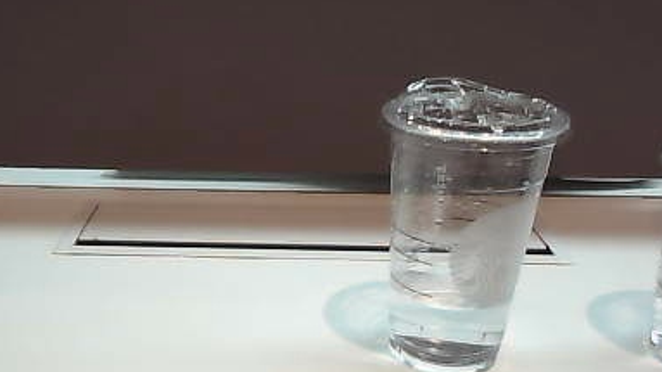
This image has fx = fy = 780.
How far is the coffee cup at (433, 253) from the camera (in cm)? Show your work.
True size ≈ 16.4 cm
Opposite edges: (401, 361), (485, 86)
Apparent size = √((485 - 401)² + (361 - 86)²) = 288 px
Distance from the camera = focal length × true size / apparent size = 780 × 16.4 / 288 = 44.4 cm
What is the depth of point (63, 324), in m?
0.510
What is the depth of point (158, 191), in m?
0.747
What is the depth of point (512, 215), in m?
0.408
